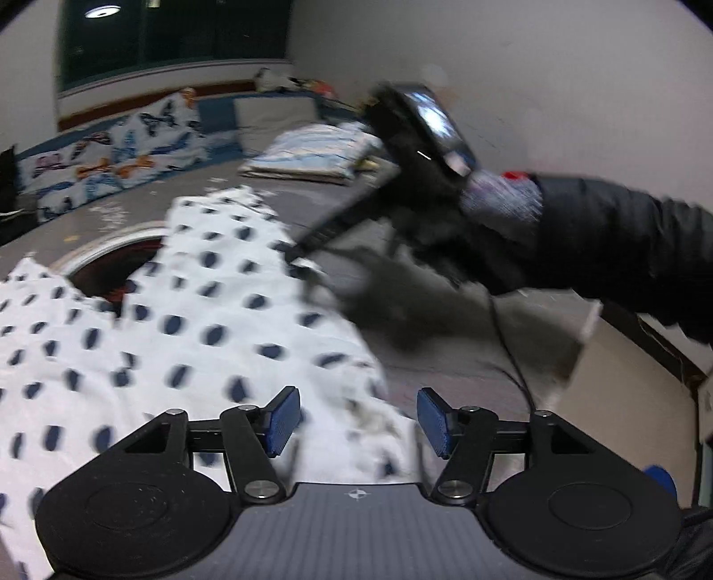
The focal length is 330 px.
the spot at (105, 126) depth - 45.5 in.
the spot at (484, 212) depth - 8.4 in.
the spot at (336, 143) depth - 21.3 in.
